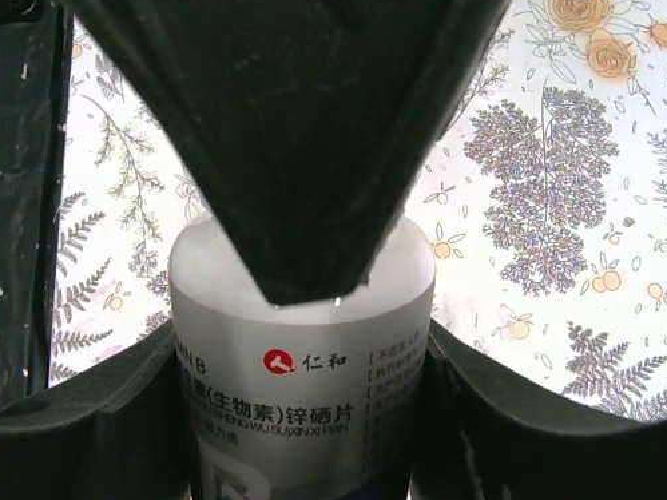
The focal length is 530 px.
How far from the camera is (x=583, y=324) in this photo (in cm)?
29.8

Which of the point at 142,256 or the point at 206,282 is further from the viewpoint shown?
the point at 142,256

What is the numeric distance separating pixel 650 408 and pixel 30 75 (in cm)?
42.6

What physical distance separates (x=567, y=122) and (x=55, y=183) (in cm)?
32.0

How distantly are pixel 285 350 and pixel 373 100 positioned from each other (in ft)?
0.145

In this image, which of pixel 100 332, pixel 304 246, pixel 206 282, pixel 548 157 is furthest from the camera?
pixel 548 157

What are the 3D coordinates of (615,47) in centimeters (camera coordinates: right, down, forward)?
(17.7, -12.8, 33.5)

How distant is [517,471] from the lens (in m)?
0.063

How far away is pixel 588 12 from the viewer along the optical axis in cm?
34.0

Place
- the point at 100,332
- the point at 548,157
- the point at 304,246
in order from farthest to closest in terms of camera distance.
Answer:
the point at 548,157 > the point at 100,332 > the point at 304,246

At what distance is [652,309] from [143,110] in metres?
0.324

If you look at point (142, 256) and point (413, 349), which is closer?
point (413, 349)

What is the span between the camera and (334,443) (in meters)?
0.090

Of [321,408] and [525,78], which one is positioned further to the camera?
[525,78]

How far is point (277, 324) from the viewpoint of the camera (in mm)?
79

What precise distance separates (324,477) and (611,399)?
251mm

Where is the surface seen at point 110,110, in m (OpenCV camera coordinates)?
(-0.144, -0.090, 0.329)

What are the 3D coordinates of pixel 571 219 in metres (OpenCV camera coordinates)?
(0.138, -0.018, 0.311)

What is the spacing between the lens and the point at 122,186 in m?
0.318

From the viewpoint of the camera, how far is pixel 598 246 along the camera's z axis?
12.10 inches

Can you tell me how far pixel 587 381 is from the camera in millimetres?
291

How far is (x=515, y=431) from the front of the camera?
6.4 cm

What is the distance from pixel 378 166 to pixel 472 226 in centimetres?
26.7
